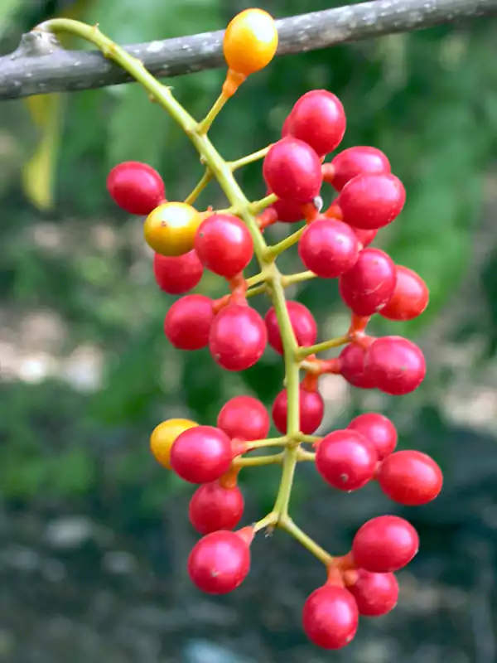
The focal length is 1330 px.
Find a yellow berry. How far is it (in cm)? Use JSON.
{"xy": [250, 41], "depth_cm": 18.6}
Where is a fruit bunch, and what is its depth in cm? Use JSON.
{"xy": [287, 337], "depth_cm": 18.0}
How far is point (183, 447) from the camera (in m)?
0.178
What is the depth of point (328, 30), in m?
0.204
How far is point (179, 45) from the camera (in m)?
0.203
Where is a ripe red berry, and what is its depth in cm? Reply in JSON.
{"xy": [369, 283], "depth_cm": 18.0}
